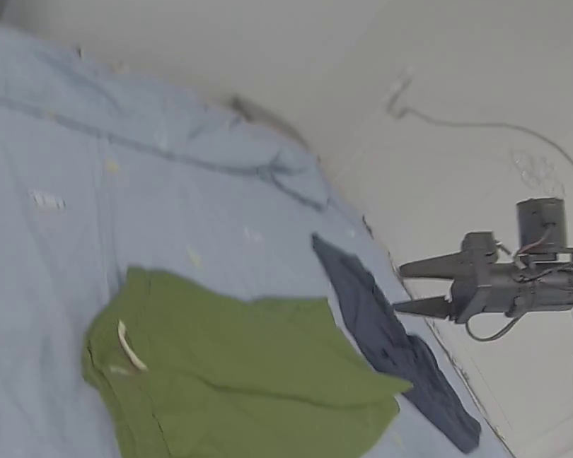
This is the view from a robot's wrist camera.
Q1. Please verify whether the lens is less than 470 mm from point 298,187. (yes/no)
A1. no

Q2. Which has the larger depth value, point 261,381 or point 59,11?
A2. point 59,11

Q3. Distance from camera: which is greater, point 131,91 or point 322,16?
A3. point 322,16

Q4. Tell me the distance from the viewpoint to point 78,221. A rough figure will do.
A4. 443 mm

Q5. Estimate the camera's range to point 479,131. A rough figure will do.
A5. 1214 mm

Q6. Compute the norm of the vector from point 261,381 to point 131,91. A rough figure will do.
A6. 719 mm

Q7. What's the as-the-crow-flies distance from point 322,16 to point 479,131? A rough figure will do.
A7. 1005 mm

